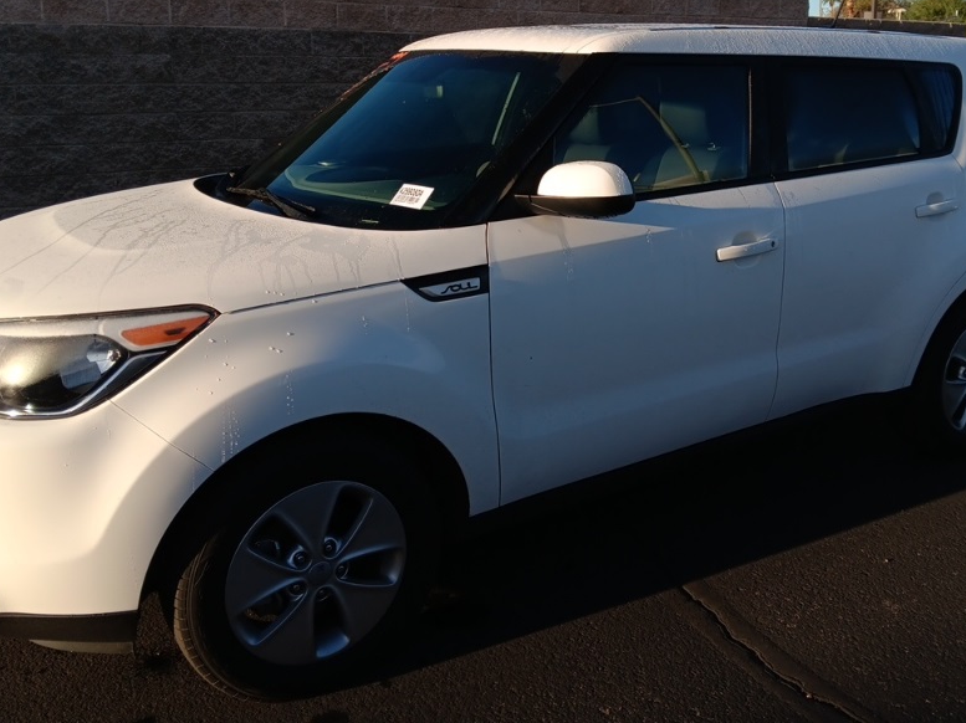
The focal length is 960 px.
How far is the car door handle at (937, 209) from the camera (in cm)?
327.4
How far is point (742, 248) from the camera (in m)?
2.776
